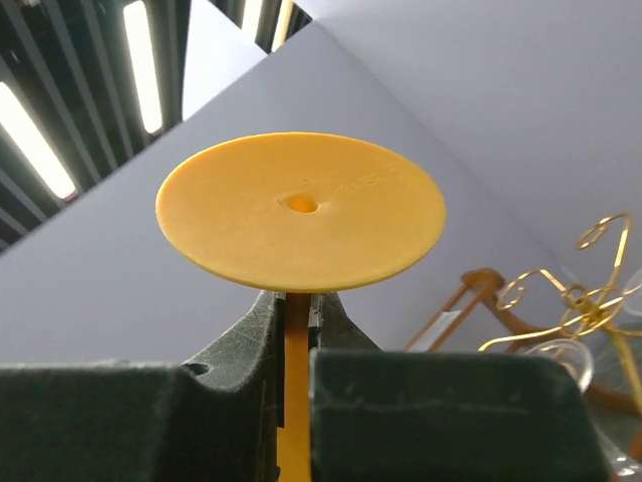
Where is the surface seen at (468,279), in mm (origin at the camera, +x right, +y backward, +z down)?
(253, -743, 66)

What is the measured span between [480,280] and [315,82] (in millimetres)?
500

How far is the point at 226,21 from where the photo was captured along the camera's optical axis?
3.300ft

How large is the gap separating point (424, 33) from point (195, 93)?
848mm

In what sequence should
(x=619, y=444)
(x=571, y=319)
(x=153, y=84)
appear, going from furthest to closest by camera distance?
(x=153, y=84) → (x=619, y=444) → (x=571, y=319)

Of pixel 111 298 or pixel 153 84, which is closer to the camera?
pixel 111 298

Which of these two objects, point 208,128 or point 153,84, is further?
point 153,84

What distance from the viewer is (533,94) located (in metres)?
0.67

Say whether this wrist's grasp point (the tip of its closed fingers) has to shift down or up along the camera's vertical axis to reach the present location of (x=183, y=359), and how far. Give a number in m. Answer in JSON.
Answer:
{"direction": "down", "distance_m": 0.178}

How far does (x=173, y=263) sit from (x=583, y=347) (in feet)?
2.08

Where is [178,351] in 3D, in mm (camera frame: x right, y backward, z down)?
(-237, -720, 183)

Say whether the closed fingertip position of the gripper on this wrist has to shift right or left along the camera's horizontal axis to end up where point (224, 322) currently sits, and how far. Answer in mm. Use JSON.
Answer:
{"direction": "left", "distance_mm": 160}

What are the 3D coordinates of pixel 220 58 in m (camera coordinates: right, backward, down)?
(-0.262, -1.126, -0.473)

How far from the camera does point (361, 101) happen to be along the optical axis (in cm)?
88.7

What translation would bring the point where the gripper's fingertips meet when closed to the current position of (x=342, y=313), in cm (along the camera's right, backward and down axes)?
(1.1, 3.8, 0.0)

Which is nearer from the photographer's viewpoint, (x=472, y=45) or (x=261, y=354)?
(x=261, y=354)

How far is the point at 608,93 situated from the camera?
0.58m

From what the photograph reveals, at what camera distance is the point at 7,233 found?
2927mm

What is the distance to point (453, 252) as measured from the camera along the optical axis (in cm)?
85.3

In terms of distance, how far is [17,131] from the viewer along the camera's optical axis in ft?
7.41

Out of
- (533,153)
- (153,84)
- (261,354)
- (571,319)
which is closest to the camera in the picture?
(261,354)

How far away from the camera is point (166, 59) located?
106.30 inches

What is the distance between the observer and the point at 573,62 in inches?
23.07

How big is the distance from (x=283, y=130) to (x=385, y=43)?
253 millimetres

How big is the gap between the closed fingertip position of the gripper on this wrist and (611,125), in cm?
64.3

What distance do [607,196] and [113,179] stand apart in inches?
32.61

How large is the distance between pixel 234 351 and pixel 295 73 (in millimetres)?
865
